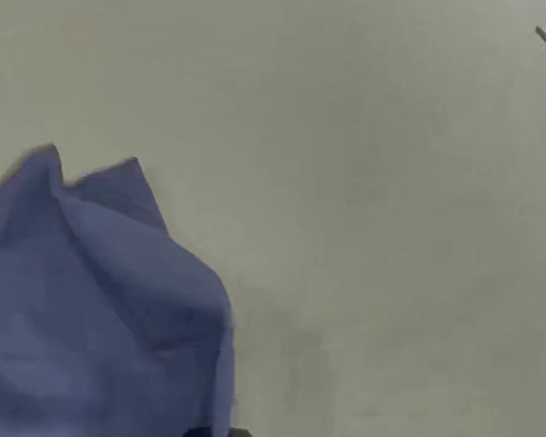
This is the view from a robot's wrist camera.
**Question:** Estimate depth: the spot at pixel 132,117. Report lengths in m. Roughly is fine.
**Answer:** 0.20 m, roughly.

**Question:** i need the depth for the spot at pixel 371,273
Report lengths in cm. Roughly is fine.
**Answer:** Its depth is about 17 cm.

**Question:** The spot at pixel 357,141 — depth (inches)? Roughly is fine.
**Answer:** It's roughly 8 in from the lens.

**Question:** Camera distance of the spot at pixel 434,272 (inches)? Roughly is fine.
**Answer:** About 7 in from the camera.

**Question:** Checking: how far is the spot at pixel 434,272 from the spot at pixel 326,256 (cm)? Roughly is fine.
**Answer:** Close to 6 cm.

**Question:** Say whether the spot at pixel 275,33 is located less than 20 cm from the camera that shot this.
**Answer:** no

